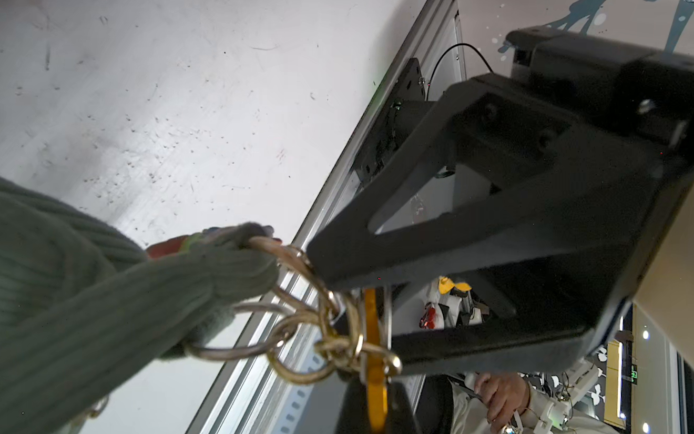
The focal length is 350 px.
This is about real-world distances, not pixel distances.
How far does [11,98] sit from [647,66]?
23.4 centimetres

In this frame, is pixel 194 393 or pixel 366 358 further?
pixel 194 393

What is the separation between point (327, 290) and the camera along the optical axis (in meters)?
0.094

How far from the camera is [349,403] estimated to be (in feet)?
0.288

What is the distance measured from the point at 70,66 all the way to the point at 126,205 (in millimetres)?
70

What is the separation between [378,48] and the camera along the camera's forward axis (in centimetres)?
41.0

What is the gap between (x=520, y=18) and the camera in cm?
58.5

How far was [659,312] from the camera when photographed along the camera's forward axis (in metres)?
0.102

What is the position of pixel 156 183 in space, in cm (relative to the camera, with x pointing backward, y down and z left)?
(-22.2, -2.0, 11.2)

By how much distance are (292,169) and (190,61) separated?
0.118 m

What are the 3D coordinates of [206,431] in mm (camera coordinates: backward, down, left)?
(-293, 153, 106)

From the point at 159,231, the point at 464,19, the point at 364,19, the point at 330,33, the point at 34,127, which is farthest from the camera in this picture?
the point at 464,19

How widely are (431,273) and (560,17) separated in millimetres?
666

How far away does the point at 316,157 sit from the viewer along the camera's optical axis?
0.346 m

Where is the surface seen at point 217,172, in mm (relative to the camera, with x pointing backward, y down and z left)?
(-256, -30, 89)

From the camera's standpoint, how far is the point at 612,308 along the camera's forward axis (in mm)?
100

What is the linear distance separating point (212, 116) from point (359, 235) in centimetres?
19.1

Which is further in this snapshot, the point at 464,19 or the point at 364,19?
the point at 464,19

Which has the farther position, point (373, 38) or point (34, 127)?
point (373, 38)

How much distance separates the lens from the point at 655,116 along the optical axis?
3.24 inches

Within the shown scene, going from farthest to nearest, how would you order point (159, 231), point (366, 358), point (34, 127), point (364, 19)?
point (364, 19) > point (159, 231) > point (34, 127) > point (366, 358)

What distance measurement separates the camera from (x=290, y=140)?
0.312 meters

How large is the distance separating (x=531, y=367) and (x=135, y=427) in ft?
0.802
